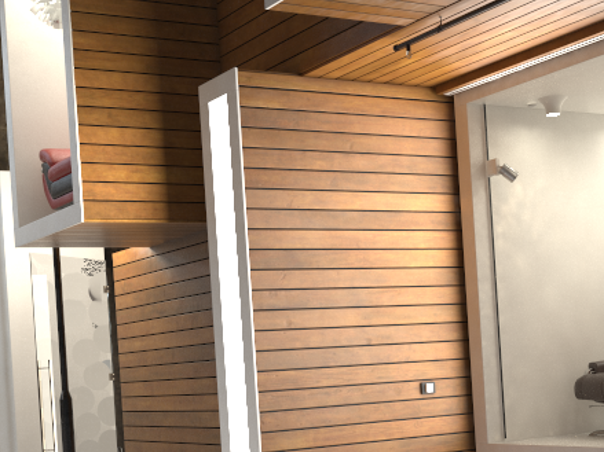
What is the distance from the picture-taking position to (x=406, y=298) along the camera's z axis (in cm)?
861

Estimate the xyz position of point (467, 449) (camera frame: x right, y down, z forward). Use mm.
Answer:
(1202, 1627, 8722)

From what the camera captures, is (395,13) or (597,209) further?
(597,209)

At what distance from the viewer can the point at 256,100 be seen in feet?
27.0

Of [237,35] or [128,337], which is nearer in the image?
[237,35]

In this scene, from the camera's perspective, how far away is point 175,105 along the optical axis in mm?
9232

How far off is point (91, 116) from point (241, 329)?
199 cm

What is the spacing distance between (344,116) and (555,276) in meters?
2.03

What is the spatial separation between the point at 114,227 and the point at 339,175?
182cm

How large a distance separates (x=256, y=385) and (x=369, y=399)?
88 cm

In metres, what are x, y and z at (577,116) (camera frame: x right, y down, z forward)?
(2.10, -0.84, 9.39)

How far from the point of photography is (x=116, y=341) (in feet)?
43.7

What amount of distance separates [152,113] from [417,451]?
123 inches

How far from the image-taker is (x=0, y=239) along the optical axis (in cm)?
1222

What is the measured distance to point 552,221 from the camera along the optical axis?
914cm

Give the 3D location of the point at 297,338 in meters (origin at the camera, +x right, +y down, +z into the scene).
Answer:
(-0.03, 0.75, 8.13)

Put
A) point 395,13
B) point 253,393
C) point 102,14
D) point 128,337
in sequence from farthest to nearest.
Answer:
point 128,337 → point 102,14 → point 253,393 → point 395,13

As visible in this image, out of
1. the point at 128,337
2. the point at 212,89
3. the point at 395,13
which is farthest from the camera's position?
the point at 128,337

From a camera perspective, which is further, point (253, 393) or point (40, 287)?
point (40, 287)

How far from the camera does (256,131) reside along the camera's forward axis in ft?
26.9

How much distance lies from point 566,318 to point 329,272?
1993mm

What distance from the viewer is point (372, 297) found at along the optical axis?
8463 mm

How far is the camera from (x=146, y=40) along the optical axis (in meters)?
9.19
